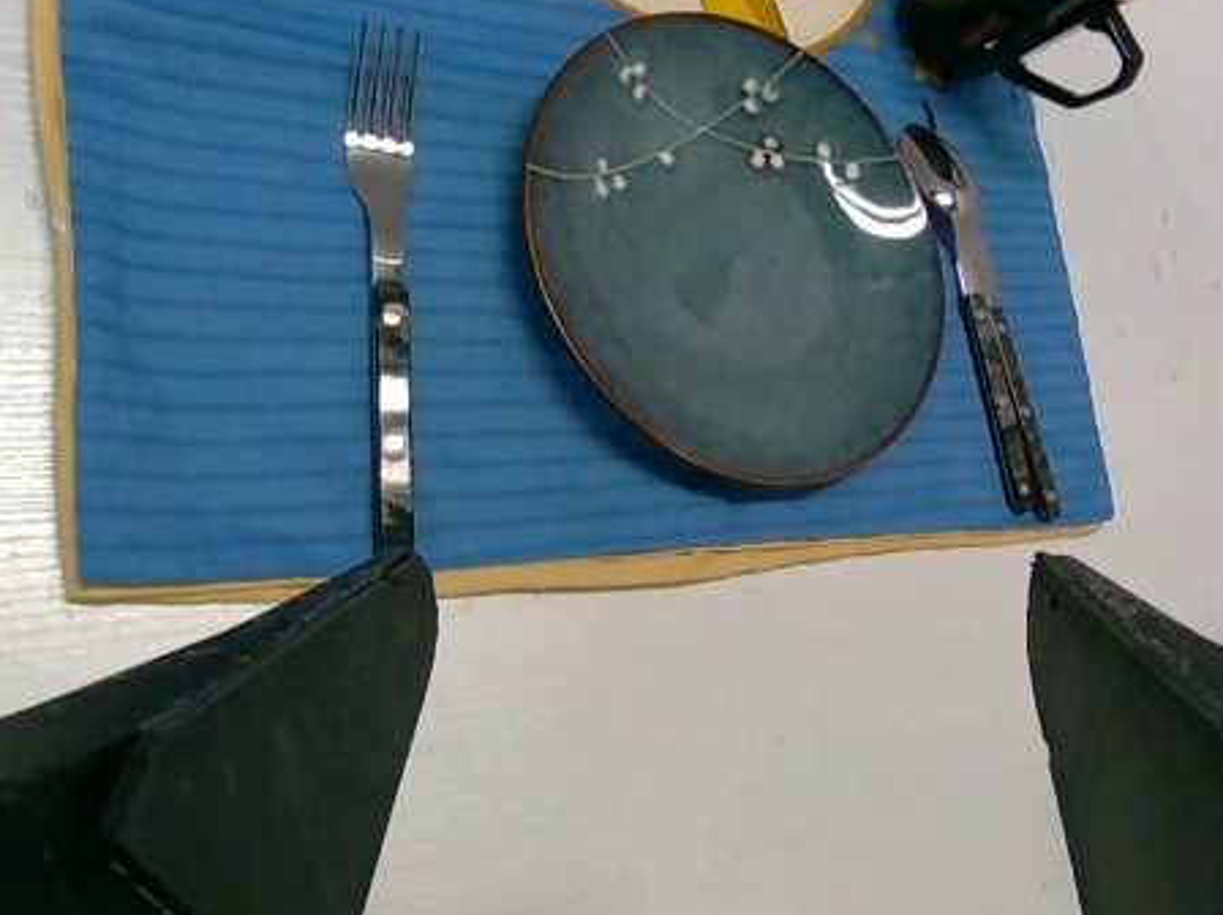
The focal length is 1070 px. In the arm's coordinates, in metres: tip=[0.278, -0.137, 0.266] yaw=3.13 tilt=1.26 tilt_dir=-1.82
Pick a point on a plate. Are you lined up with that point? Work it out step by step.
Plate: at (725, 227)
Going straight down, the gripper lands at: (301, 696)
Gap right in the picture ~ 0.149 m
Gap up in the picture ~ 0.211 m
Picture right, in the arm's axes = (cos(yaw), sin(yaw)) = (cos(3.13), sin(3.13)) = (-1.000, 0.012)
Picture up, in the arm's axes = (-sin(yaw), cos(yaw)) = (-0.012, -1.000)
Move = gap right * picture right + gap up * picture up = 0.149 * (-1.000, 0.012) + 0.211 * (-0.012, -1.000) = (-0.152, -0.209) m
Goal = tip + move = (0.278, -0.137) + (-0.152, -0.209) = (0.126, -0.346) m
Length of the move = sqrt((-0.152)**2 + (-0.209)**2) = 0.258 m
Lined up (within 0.02 m)? 0.258 >= 0.02, so no
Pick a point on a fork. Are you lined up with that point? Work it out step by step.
Fork: at (382, 80)
Going straight down, the gripper lands at: (301, 696)
Gap right in the picture ~ -0.003 m
Gap up in the picture ~ 0.228 m
Picture right, in the arm's axes = (cos(yaw), sin(yaw)) = (cos(3.13), sin(3.13)) = (-1.000, 0.012)
Picture up, in the arm's axes = (-sin(yaw), cos(yaw)) = (-0.012, -1.000)
Move = gap right * picture right + gap up * picture up = -0.003 * (-1.000, 0.012) + 0.228 * (-0.012, -1.000) = (0.000, -0.228) m
Goal = tip + move = (0.278, -0.137) + (0.000, -0.228) = (0.278, -0.365) m
Length of the move = sqrt(0.000**2 + (-0.228)**2) = 0.228 m
Lined up (within 0.02 m)? 0.228 >= 0.02, so no
